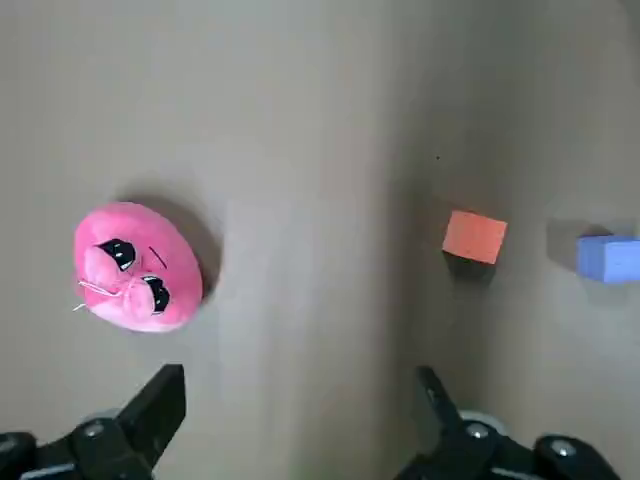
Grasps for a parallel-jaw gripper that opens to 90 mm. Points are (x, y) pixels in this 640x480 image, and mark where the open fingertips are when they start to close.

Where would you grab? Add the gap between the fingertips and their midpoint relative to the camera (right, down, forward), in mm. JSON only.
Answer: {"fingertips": [[464, 207], [480, 264]], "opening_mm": 90, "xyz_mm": [225, -14, 578]}

